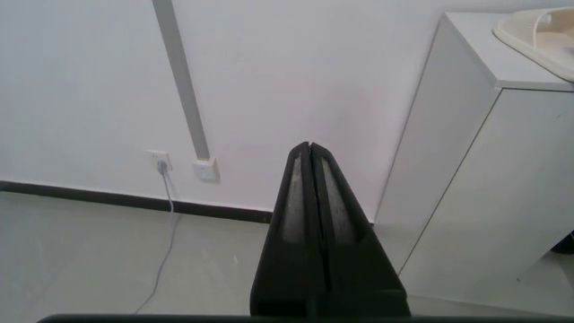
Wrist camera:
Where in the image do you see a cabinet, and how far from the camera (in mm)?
<448, 153>, 435 millimeters

